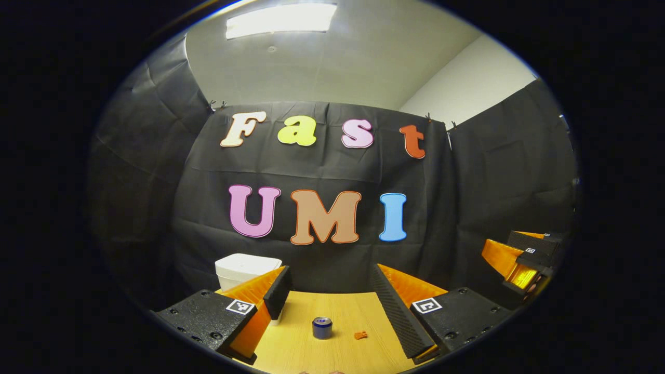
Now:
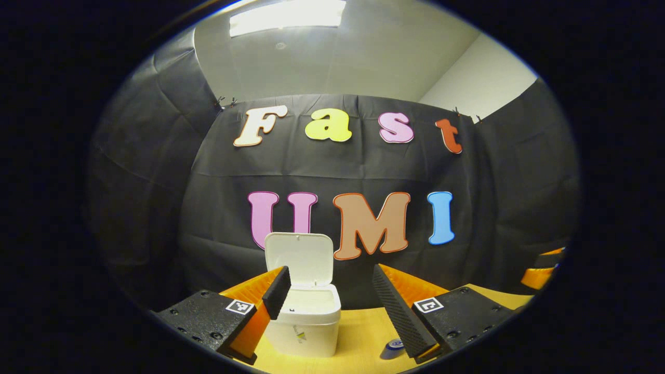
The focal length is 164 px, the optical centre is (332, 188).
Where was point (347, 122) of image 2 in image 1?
[313, 129]
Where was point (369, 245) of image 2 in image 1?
[321, 235]
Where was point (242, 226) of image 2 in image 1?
[223, 212]
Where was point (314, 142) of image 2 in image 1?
[284, 145]
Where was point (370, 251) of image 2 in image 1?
[322, 240]
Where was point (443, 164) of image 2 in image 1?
[400, 168]
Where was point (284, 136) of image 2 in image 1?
[260, 139]
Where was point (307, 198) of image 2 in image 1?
[273, 191]
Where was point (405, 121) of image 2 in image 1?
[367, 128]
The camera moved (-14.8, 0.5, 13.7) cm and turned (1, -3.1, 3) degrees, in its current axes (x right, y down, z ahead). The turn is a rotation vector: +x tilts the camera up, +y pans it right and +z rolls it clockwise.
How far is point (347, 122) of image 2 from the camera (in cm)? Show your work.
Match in image 1: (313, 129)
Lens distortion: too large to triangulate
Depth by eye ≈ 76.2 cm
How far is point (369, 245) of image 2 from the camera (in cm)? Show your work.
Match in image 1: (321, 235)
Lens distortion: too large to triangulate
Depth by eye ≈ 61.0 cm
